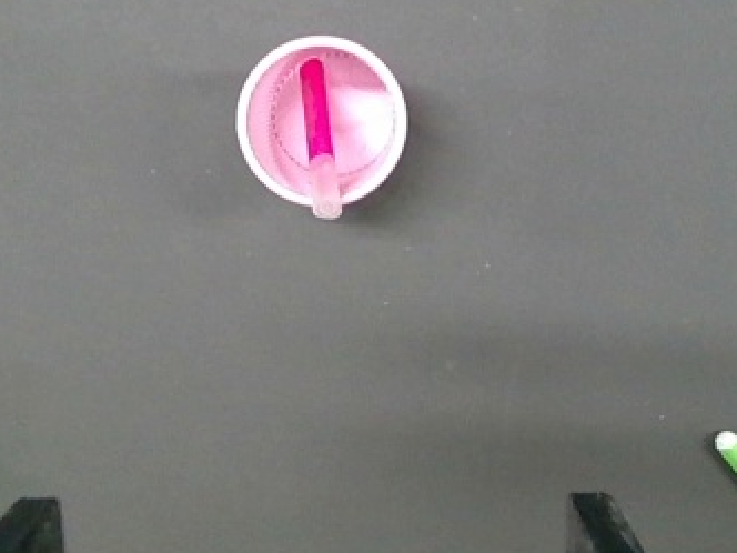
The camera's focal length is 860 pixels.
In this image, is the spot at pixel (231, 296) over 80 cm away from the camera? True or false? False
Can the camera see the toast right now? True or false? False
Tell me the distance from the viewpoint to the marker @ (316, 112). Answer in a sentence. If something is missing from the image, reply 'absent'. The marker @ (316, 112) sits about 45.8 cm away.
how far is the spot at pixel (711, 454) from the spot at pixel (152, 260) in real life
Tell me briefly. Close to 39.7 cm.
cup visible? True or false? True
